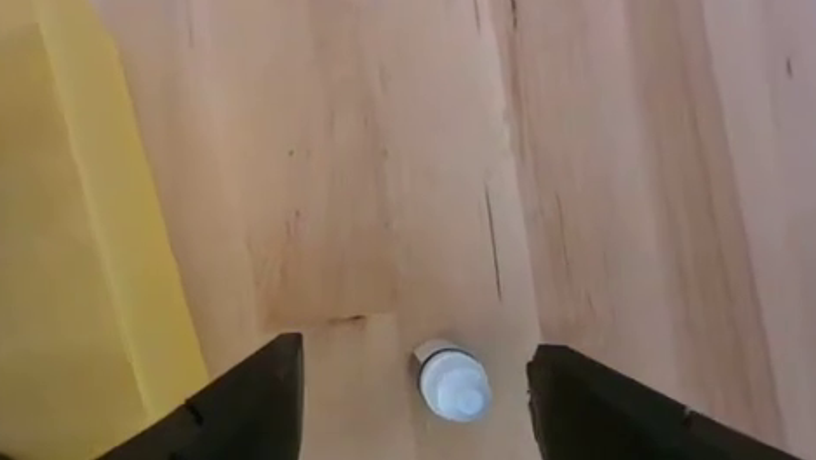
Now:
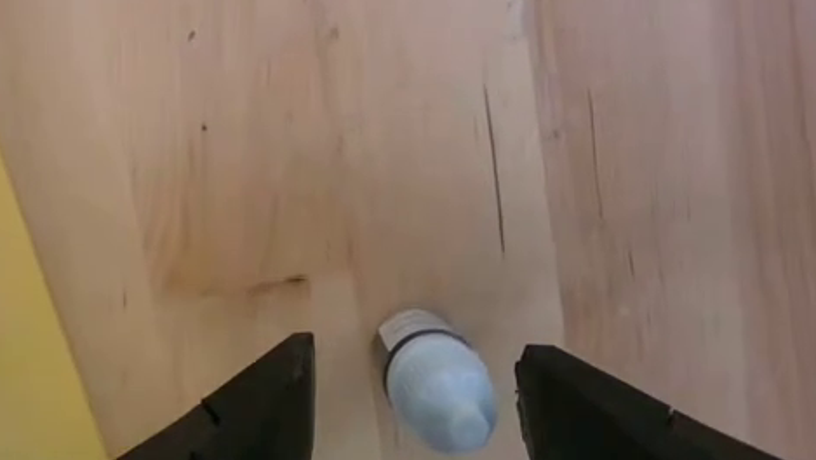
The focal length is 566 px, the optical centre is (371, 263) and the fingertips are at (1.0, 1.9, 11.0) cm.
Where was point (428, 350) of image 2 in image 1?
[449, 363]
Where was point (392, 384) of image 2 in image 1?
[424, 390]
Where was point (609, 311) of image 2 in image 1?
[576, 342]
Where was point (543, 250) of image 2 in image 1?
[528, 297]
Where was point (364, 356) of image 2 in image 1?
[403, 372]
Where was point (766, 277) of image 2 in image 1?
[691, 319]
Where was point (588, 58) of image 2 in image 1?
[556, 167]
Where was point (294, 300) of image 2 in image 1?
[355, 332]
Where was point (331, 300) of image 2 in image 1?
[380, 331]
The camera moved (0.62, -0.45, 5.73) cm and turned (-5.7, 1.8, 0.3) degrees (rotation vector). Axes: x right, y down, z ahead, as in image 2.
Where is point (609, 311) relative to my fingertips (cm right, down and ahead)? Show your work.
Same point in image 1: (576, 342)
Lens distortion: small
With the camera's turn undone = (576, 342) rotated by (5.7, -1.8, -0.3) degrees = (555, 284)
Disparity in x = 555 - 609 = -54 px
Pixels from centre = 555 - 371 = 184 px
Depth = (focal length · move right - pixels from centre · move ahead) / disparity = (566 · 0.62 - 184 · 5.73) / (-54) = (350.92 - 1054.32) / (-54) = -703.4 / (-54) = 13.0 cm
Right of the camera = (x - centre x) · depth / focal length = (609 - 371) · 13.0 / 566 = 5.5 cm
Down from the camera = (y - centre y) · depth / focal length = (311 - 263) · 13.0 / 566 = 1.1 cm
Offset = (right, down, depth) - fingertips = (5.5, 1.1, 13.0) - (1.0, 1.9, 11.0) = (4.5, -0.8, 2.0) cm
Is that point where the fingertips would close? no
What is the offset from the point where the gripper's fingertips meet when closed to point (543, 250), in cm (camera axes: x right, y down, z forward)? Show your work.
Same point in image 1: (528, 297)
Lens distortion: small
With the camera's turn undone = (528, 297) rotated by (5.7, -1.8, -0.3) degrees = (509, 240)
Disparity in x = 509 - 543 = -34 px
Pixels from centre = 509 - 371 = 138 px
Depth = (focal length · move right - pixels from centre · move ahead) / disparity = (566 · 0.62 - 138 · 5.73) / (-34) = (350.92 - 790.74) / (-34) = -439.82 / (-34) = 12.9 cm
Right of the camera = (x - centre x) · depth / focal length = (543 - 371) · 12.9 / 566 = 3.9 cm
Down from the camera = (y - centre y) · depth / focal length = (250 - 263) · 12.9 / 566 = -0.3 cm
Offset = (right, down, depth) - fingertips = (3.9, -0.3, 12.9) - (1.0, 1.9, 11.0) = (2.9, -2.2, 1.9) cm
Is that point where the fingertips would close? no
